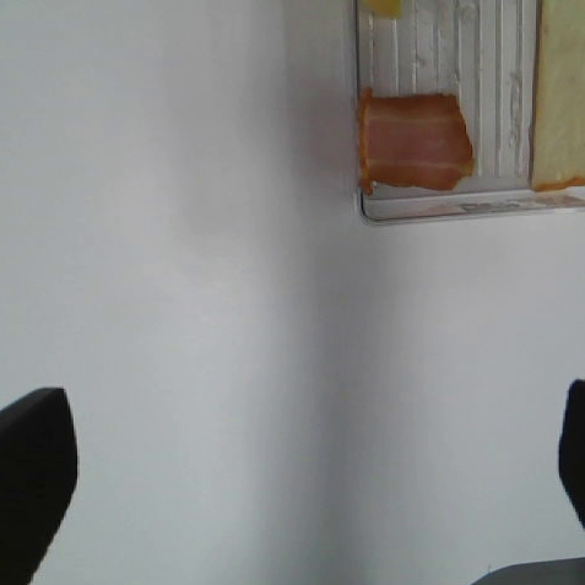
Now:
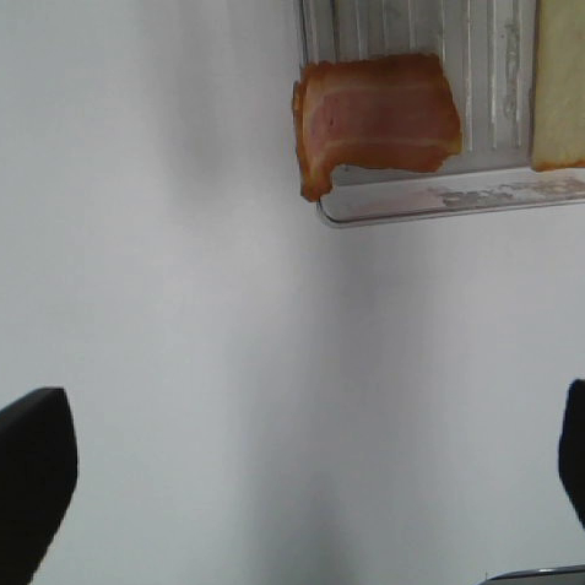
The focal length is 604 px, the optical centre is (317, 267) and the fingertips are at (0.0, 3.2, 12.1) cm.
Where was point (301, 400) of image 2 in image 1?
[324, 395]
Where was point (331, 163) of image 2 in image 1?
[368, 178]
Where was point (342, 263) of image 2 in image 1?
[372, 264]
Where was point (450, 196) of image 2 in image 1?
[467, 206]
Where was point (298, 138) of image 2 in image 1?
[360, 140]
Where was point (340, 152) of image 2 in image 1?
[374, 170]
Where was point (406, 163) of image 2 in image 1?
[427, 182]
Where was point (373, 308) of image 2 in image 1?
[396, 305]
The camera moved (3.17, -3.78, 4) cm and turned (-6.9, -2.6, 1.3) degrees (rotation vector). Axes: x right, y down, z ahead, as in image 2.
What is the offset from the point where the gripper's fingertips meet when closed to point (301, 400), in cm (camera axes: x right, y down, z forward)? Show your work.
Same point in image 1: (324, 395)
Lens distortion: small
Without the rotation = (324, 395) rotated by (6.9, 2.6, -1.3) degrees = (353, 320)
Shift in y = 320 - 400 = -80 px
Pixels from centre = 320 - 267 = 53 px
Depth = (focal length · move down - pixels from centre · move ahead) / shift = (604 · (-3.78) - 53 · 4) / (-80) = (-2283.12 - 212) / (-80) = -2495.12 / (-80) = 31.2 cm
Right of the camera = (x - centre x) · depth / focal length = (301 - 317) · 31.2 / 604 = -0.8 cm
Down from the camera = (y - centre y) · depth / focal length = (400 - 267) · 31.2 / 604 = 6.9 cm
Offset = (right, down, depth) - fingertips = (-0.8, 6.9, 31.2) - (0.0, 3.2, 12.1) = (-0.8, 3.7, 19.1) cm
Between the fingers? no
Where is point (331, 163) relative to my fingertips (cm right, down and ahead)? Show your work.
Same point in image 1: (368, 178)
Lens distortion: small
Without the rotation = (368, 178) rotated by (6.9, 2.6, -1.3) degrees = (394, 100)
Shift in x = 394 - 331 = 63 px
Pixels from centre = 394 - 317 = 77 px
Depth = (focal length · move right - pixels from centre · move ahead) / shift = (604 · 3.17 - 77 · 4) / 63 = (1914.68 - 308) / 63 = 1606.68 / 63 = 25.5 cm
Right of the camera = (x - centre x) · depth / focal length = (331 - 317) · 25.5 / 604 = 0.6 cm
Down from the camera = (y - centre y) · depth / focal length = (163 - 267) · 25.5 / 604 = -4.4 cm
Offset = (right, down, depth) - fingertips = (0.6, -4.4, 25.5) - (0.0, 3.2, 12.1) = (0.6, -7.6, 13.4) cm
Between the fingers? no
